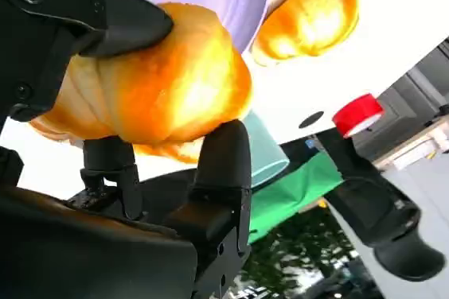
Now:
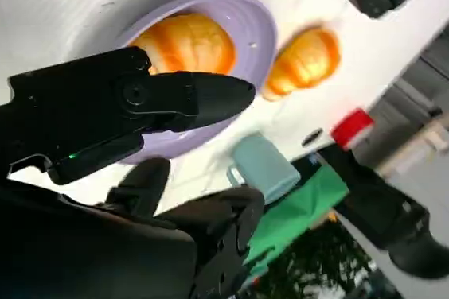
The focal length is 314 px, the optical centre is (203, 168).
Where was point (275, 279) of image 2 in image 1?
[257, 257]
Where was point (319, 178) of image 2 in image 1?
[313, 164]
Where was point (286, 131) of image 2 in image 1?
[281, 108]
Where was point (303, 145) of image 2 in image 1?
[301, 126]
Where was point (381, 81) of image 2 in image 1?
[399, 63]
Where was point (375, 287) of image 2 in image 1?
[353, 274]
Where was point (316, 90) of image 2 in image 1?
[320, 61]
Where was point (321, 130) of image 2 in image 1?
[322, 113]
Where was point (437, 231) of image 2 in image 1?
[424, 230]
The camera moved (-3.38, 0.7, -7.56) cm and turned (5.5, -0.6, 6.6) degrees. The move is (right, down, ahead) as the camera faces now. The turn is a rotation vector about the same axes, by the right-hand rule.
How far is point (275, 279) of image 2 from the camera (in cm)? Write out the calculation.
Match in image 1: (257, 257)
Lens distortion: small
Without the rotation = (257, 257) rotated by (-5.5, 0.6, -6.6) degrees = (274, 283)
Parallax in y = 283 − 279 = 4 px, too small to triangulate
Estimated depth ≈ 389.6 cm
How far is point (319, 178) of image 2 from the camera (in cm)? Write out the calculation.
Match in image 1: (313, 164)
Lens distortion: small
Without the rotation = (313, 164) rotated by (-5.5, 0.6, -6.6) degrees = (317, 181)
Parallax in y = 181 − 178 = 3 px, too small to triangulate
Estimated depth ≈ 111.9 cm
